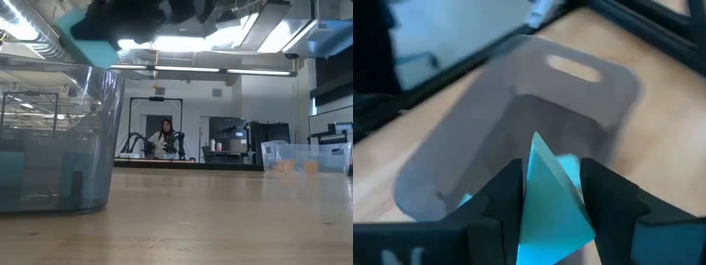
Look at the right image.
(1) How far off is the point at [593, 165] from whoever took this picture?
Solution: 9.8cm
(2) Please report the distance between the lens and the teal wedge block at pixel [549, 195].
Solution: 8.7cm
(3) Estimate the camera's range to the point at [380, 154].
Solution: 26.2cm
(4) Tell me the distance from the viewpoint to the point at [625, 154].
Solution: 26.8cm
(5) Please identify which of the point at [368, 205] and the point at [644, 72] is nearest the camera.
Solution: the point at [368, 205]
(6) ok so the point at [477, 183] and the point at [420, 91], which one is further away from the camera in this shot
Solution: the point at [420, 91]
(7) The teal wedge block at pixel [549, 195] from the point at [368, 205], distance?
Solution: 22.8cm
